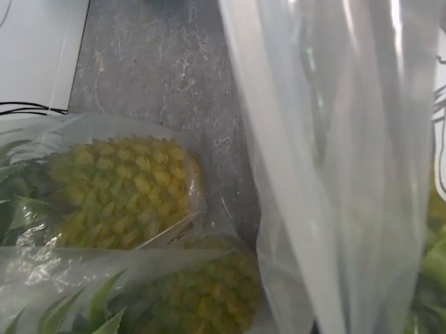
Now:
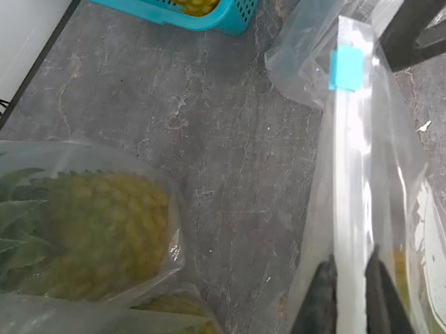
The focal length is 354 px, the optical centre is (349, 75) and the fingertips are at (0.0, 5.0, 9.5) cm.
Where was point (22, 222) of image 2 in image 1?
[17, 188]
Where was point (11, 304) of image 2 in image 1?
[14, 257]
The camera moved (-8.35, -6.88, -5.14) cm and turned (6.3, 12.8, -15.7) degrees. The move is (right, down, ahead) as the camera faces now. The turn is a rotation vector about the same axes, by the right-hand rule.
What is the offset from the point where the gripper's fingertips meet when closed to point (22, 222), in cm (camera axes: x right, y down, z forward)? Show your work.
Same point in image 1: (17, 188)
Lens distortion: small
With the camera's turn undone = (17, 188) rotated by (-6.3, -12.8, 15.7) degrees = (-227, 133)
Shift in x = -227 − 22 = -249 px
Pixels from centre = -227 − 349 = -576 px
Depth = (focal length × move right − pixels from centre × move ahead) / shift = (354 × (-8.35) − (-576) × (-5.14)) / (-249) = (-2955.9 − 2960.64) / (-249) = -5916.54 / (-249) = 23.8 cm
Right of the camera ≈ -22.1 cm
Down from the camera ≈ 9.3 cm
From the fingertips = (right, down, depth) − fingertips = (-22.1, 9.3, 23.8) − (0.0, 5.0, 9.5) = (-22.1, 4.3, 14.3) cm
Is that point where the fingertips would close? no
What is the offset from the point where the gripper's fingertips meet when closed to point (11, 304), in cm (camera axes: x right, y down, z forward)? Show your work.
Same point in image 1: (14, 257)
Lens distortion: small
With the camera's turn undone = (14, 257) rotated by (-6.3, -12.8, 15.7) degrees = (-279, 228)
Shift in x = -279 − 11 = -290 px
Pixels from centre = -279 − 349 = -628 px
Depth = (focal length × move right − pixels from centre × move ahead) / shift = (354 × (-8.35) − (-628) × (-5.14)) / (-290) = (-2955.9 − 3227.92) / (-290) = -6183.82 / (-290) = 21.3 cm
Right of the camera ≈ -20.4 cm
Down from the camera ≈ 12.9 cm
From the fingertips = (right, down, depth) − fingertips = (-20.4, 12.9, 21.3) − (0.0, 5.0, 9.5) = (-20.4, 7.9, 11.8) cm
Is that point where the fingertips would close? no
